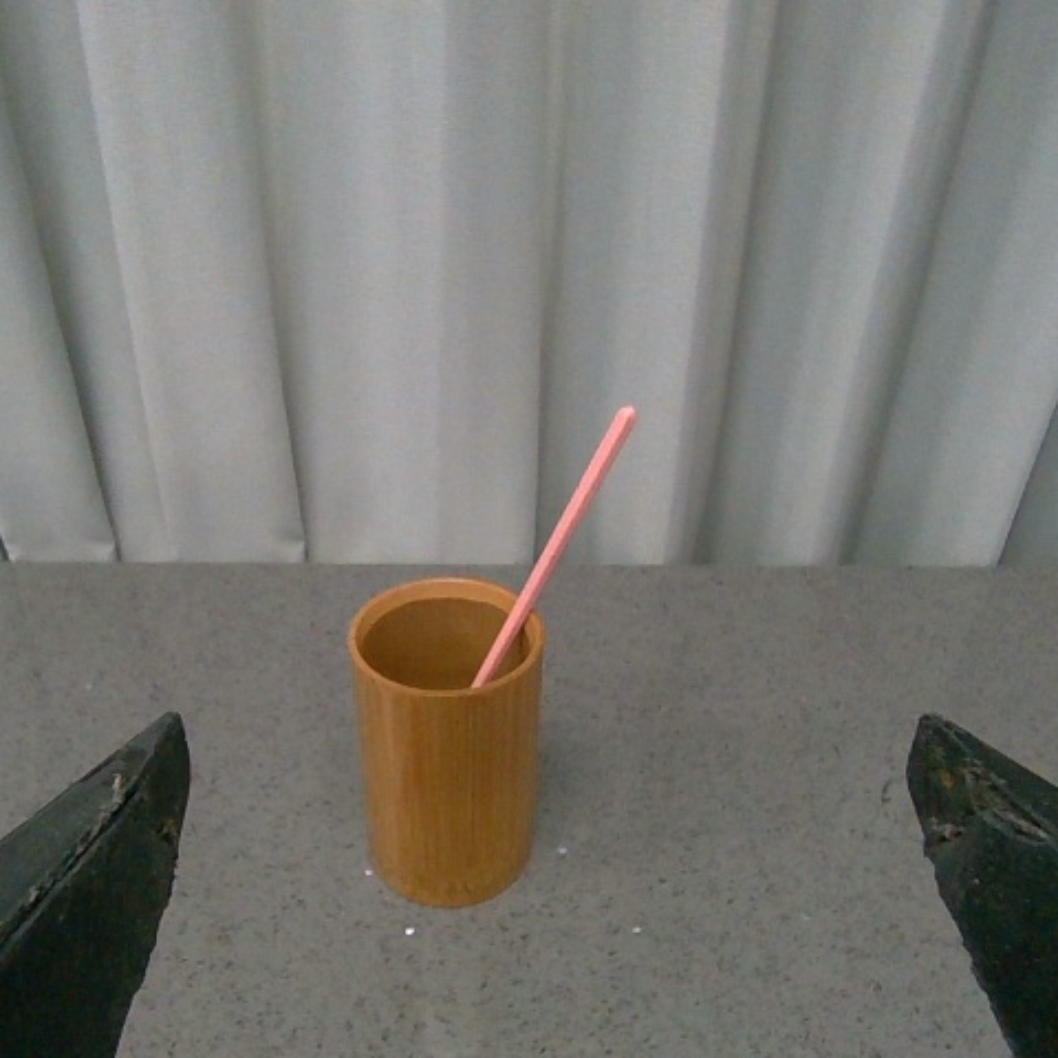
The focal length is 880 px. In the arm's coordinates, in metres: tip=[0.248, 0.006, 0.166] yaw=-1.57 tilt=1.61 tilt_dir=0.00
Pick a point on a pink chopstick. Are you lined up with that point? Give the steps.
Pink chopstick: pixel (622, 424)
Where the gripper would land if lowered straight down: below the image
Gap right in the image ≈ 0.056 m
Gap up in the image ≈ 0.260 m
Image right, in the arm's axes = (cos(yaw), sin(yaw)) = (cos(-1.57), sin(-1.57)) = (0.001, -1.000)
Image up, in the arm's axes = (-sin(yaw), cos(yaw)) = (1.000, 0.001)
Move = gap right · image right + gap up · image up = 0.056 · (0.001, -1.000) + 0.260 · (1.000, 0.001) = (0.260, -0.056) m
New position = tip + move = (0.248, 0.006) + (0.260, -0.056) = (0.508, -0.050) m
Distance to move = √(0.260² + (-0.056)²) = 0.266 m
Lined up (within 0.02 m)? 0.266 ≥ 0.02, so no
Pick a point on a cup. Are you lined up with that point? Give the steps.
Cup: pixel (446, 748)
Where the gripper would land if lowered straight down: below the image
Gap right in the image ≈ -0.019 m
Gap up in the image ≈ 0.192 m
Image right, in the arm's axes = (cos(yaw), sin(yaw)) = (cos(-1.57), sin(-1.57)) = (0.001, -1.000)
Image up, in the arm's axes = (-sin(yaw), cos(yaw)) = (1.000, 0.001)
Move = gap right · image right + gap up · image up = -0.019 · (0.001, -1.000) + 0.192 · (1.000, 0.001) = (0.192, 0.019) m
New position = tip + move = (0.248, 0.006) + (0.192, 0.019) = (0.440, 0.025) m
Distance to move = √(0.192² + 0.019²) = 0.193 m
Lined up (within 0.02 m)? 0.193 ≥ 0.02, so no
